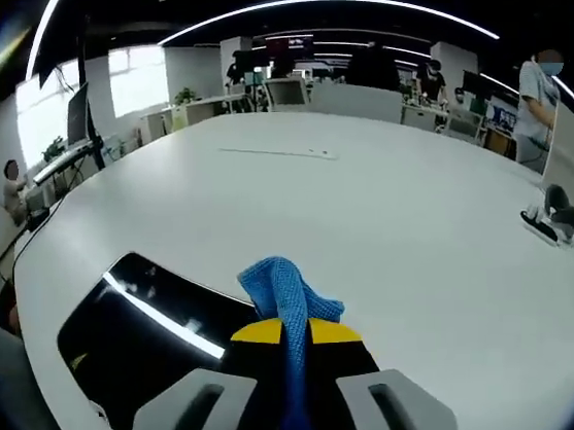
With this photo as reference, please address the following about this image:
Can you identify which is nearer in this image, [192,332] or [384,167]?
[192,332]

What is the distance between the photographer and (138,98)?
140.72 inches

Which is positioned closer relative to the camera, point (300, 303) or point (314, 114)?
point (300, 303)

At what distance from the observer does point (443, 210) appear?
256mm

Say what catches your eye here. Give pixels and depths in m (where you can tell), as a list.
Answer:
- cleaning cloth (288, 291): 0.108 m
- mirror (138, 327)

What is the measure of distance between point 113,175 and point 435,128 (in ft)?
9.814

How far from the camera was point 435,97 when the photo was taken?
2.772m

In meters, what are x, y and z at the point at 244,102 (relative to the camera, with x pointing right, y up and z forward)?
(-0.856, 2.309, 3.929)

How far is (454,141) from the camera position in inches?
26.30

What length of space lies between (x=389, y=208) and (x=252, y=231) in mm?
177

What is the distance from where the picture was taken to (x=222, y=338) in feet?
0.425

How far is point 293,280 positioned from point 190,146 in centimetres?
59.9

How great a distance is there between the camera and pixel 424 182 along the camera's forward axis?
329mm

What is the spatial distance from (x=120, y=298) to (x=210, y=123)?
0.919 meters

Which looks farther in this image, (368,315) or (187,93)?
(187,93)

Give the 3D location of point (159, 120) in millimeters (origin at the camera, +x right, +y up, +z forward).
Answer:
(-2798, 2091, 3822)

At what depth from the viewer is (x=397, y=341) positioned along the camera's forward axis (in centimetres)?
12.2

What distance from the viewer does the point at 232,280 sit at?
0.589ft
